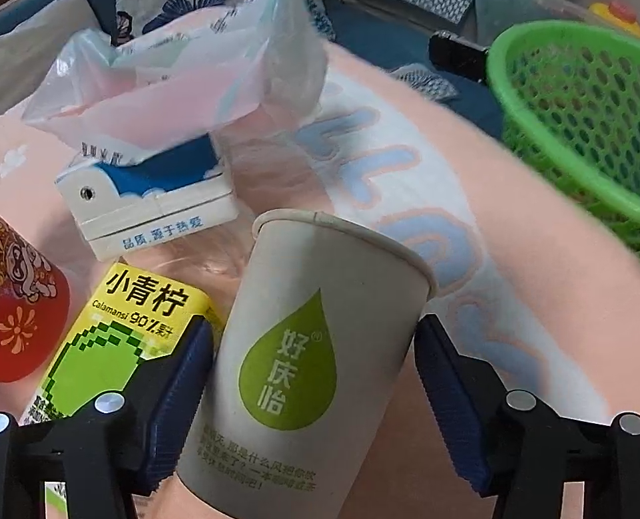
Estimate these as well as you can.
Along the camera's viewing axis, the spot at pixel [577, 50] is 12.3 inches out.
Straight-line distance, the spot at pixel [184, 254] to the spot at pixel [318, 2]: 40.6 inches.
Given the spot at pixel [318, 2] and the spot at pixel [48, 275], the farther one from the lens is the spot at pixel [318, 2].
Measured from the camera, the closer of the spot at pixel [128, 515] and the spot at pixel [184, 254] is the spot at pixel [128, 515].
